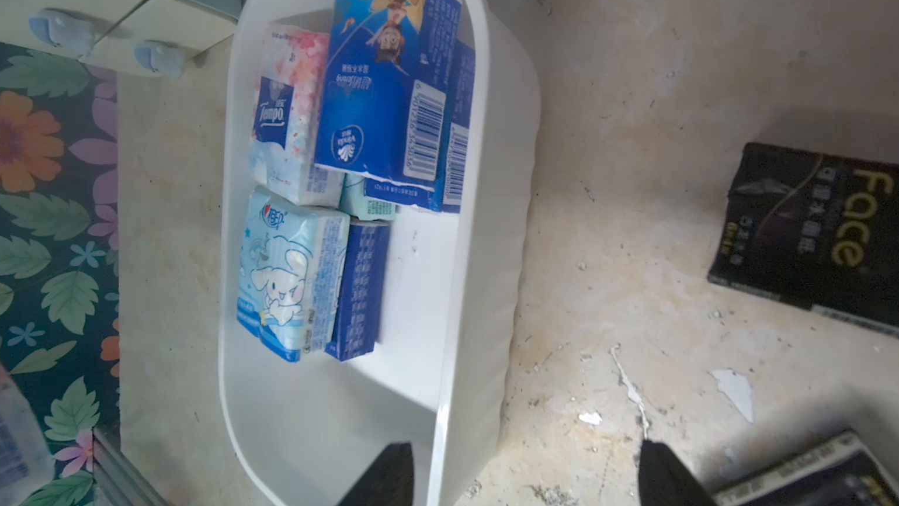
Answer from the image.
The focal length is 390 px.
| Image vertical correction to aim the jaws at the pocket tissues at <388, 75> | Up. |
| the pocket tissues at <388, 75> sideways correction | Left 1.8 inches. |
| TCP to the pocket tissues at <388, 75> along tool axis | 3.8 inches. |
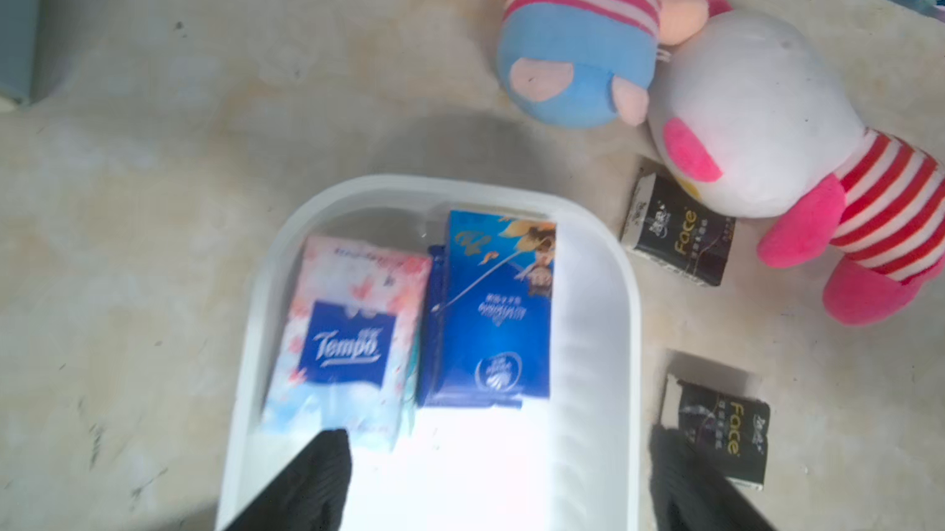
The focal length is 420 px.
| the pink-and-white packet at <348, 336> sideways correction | Left 2.5 inches. |
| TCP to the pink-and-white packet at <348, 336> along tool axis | 2.5 inches. |
